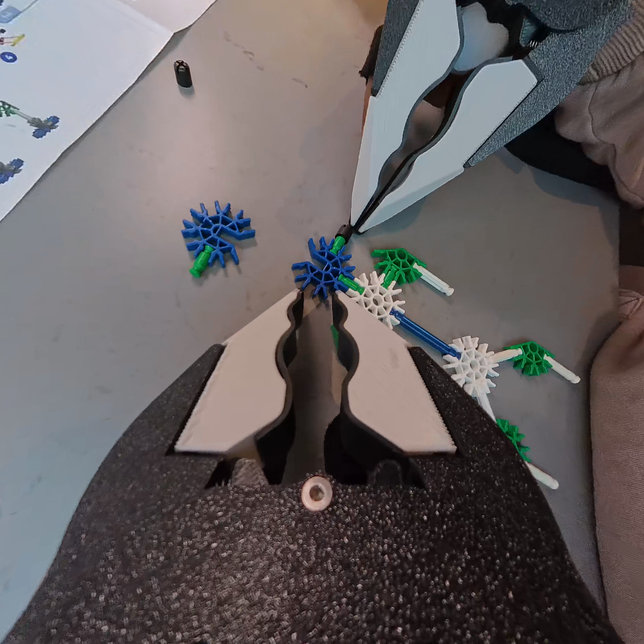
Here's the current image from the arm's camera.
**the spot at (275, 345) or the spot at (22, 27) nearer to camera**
the spot at (275, 345)

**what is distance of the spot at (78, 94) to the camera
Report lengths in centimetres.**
~15.0 centimeters

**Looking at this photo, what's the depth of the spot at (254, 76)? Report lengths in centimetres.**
~18.5 centimeters

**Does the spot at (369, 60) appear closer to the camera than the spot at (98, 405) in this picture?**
no

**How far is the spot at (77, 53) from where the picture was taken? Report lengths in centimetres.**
~15.5 centimeters

